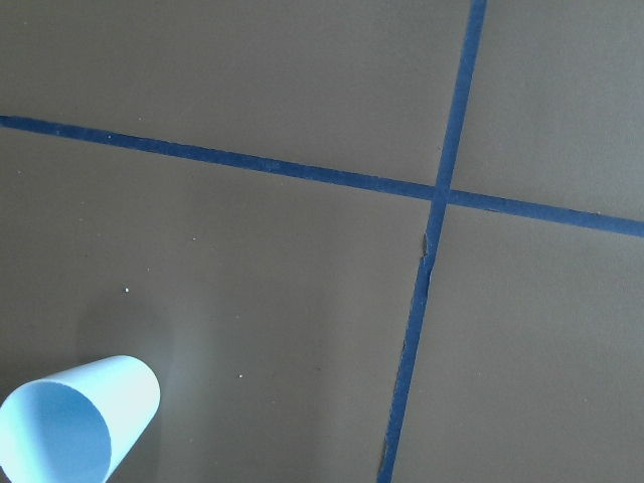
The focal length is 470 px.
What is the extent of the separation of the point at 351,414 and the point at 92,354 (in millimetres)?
204

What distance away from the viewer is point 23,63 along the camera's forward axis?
1.154ft

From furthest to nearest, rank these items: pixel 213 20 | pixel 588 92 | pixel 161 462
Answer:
pixel 161 462 > pixel 213 20 > pixel 588 92

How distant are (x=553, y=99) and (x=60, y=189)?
362 mm

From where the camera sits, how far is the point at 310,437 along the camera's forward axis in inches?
13.53

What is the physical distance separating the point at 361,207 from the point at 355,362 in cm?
11.2

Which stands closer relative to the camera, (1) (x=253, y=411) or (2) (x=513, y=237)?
(2) (x=513, y=237)

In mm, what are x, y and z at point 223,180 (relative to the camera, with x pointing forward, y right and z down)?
(340, -73, -43)

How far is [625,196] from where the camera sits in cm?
31.1

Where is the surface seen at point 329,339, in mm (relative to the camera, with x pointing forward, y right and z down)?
(338, 5, 72)

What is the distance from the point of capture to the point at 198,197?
34.3cm

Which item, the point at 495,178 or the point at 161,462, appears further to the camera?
the point at 161,462

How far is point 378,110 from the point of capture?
325 mm

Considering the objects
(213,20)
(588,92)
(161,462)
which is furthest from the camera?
(161,462)

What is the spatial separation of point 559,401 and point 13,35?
0.482 meters

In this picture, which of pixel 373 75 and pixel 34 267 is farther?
pixel 34 267

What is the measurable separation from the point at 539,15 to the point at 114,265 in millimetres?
350

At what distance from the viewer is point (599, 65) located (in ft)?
1.011

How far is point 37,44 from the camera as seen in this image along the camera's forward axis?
0.350m

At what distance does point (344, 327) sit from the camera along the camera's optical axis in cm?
33.6

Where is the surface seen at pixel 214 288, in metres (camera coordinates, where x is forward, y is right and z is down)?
(0.345, -0.080, 0.036)

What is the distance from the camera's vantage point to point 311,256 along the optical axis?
1.102 ft

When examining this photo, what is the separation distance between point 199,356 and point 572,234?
0.279 meters
